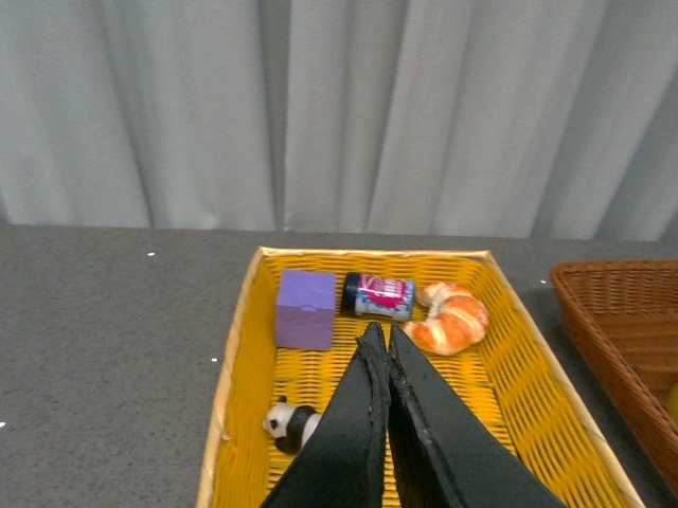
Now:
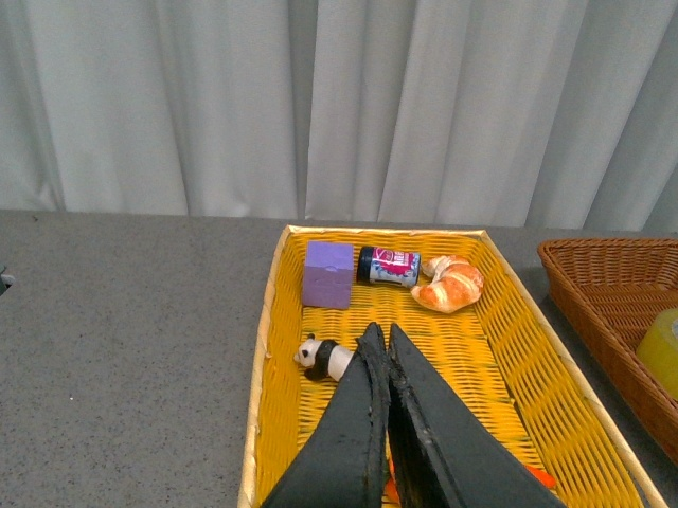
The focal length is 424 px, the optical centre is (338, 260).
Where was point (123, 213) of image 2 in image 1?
[76, 225]
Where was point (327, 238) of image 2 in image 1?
[306, 263]
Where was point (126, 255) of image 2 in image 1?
[74, 280]
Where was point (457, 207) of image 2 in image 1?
[455, 217]
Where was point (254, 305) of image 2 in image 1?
[220, 345]
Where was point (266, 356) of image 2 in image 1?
[222, 439]
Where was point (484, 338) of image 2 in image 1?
[489, 386]
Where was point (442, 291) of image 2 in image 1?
[440, 331]
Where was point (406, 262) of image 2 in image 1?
[398, 293]
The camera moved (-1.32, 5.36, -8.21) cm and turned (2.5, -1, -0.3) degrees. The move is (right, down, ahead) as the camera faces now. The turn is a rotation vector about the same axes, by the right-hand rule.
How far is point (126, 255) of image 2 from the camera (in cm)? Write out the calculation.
Match in image 1: (74, 280)
Lens distortion: small
Without the rotation = (74, 280) rotated by (-2.5, 1, 0.3) degrees = (83, 297)
Parallax in x = 83 - 126 = -43 px
Pixels from centre = 83 - 338 = -255 px
Depth = (focal length * move right - pixels from centre * move ahead) / parallax = (424 * (-1.32) - (-255) * (-8.21)) / (-43) = (-559.68 - 2093.55) / (-43) = -2653.23 / (-43) = 61.7 cm
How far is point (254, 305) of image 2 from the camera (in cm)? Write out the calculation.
Match in image 1: (220, 345)
Lens distortion: small
Without the rotation = (220, 345) rotated by (-2.5, 1, 0.3) degrees = (226, 363)
Parallax in y = 363 - 305 = 58 px
Pixels from centre = 363 - 260 = 103 px
Depth = (focal length * move down - pixels from centre * move ahead) / parallax = (424 * 5.36 - 103 * (-8.21)) / 58 = (2272.64 - (-845.63)) / 58 = 3118.27 / 58 = 53.8 cm
